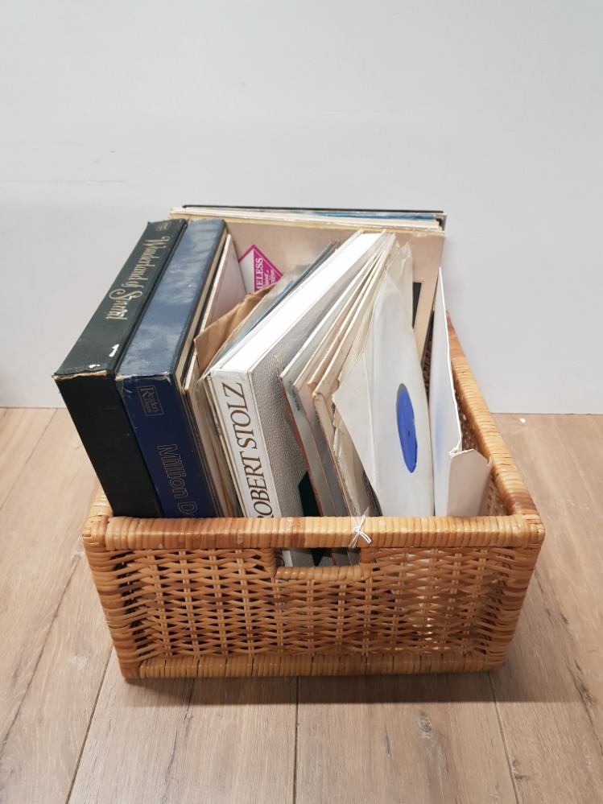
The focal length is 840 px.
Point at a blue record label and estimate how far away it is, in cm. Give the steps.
Pixel: (406, 427)
Edge pixels: (402, 384), (411, 471)
Apparent span = √((411 - 402)² + (471 - 384)²) = 87 px
True span ≈ 9.2 cm
Depth = focal length · true span / apparent span = 840 · 9.2 / 87 = 88.8 cm
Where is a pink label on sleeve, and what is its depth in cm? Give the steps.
Pixel: (258, 270)
Edge pixels: (247, 249), (266, 286)
Apparent span = √((266 - 247)² + (286 - 249)²) = 42 px
True span ≈ 4.7 cm
Depth = focal length · true span / apparent span = 840 · 4.7 / 42 = 94.0 cm
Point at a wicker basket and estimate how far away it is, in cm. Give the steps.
Pixel: (322, 606)
Edge pixels: (106, 612), (538, 551)
Apparent span = √((538 - 106)² + (612 - 551)²) = 436 px
True span ≈ 41.3 cm
Depth = focal length · true span / apparent span = 840 · 41.3 / 436 = 79.6 cm
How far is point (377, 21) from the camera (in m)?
0.88
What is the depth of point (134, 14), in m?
0.89
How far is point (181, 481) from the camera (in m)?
0.73
